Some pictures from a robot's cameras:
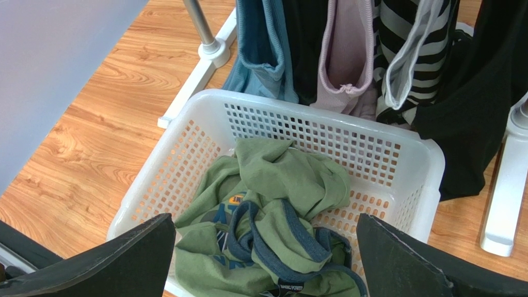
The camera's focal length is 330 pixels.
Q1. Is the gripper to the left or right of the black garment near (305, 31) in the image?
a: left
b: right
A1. a

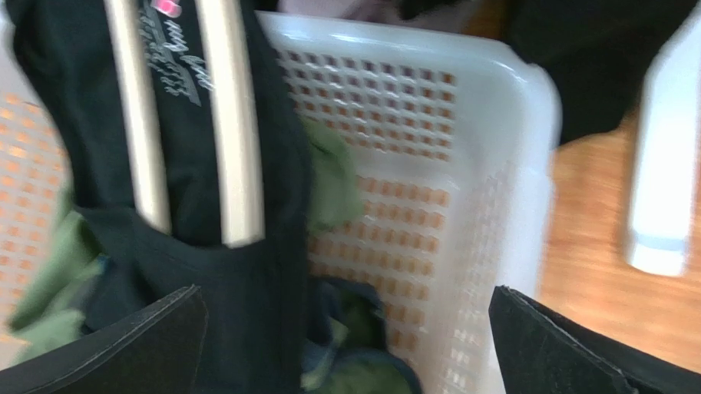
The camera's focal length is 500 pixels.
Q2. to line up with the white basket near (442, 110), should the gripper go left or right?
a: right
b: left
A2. a

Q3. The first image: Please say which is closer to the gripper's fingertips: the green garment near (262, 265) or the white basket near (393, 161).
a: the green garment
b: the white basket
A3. a

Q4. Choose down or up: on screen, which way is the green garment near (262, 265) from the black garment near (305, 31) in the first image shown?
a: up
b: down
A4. b

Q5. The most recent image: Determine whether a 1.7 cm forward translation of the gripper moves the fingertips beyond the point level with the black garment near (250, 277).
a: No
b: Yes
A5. a

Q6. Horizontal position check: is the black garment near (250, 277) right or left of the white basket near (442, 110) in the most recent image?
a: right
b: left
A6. b

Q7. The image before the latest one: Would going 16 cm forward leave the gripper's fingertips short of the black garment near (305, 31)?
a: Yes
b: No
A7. a

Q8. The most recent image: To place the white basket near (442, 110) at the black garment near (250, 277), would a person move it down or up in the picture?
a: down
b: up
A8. a

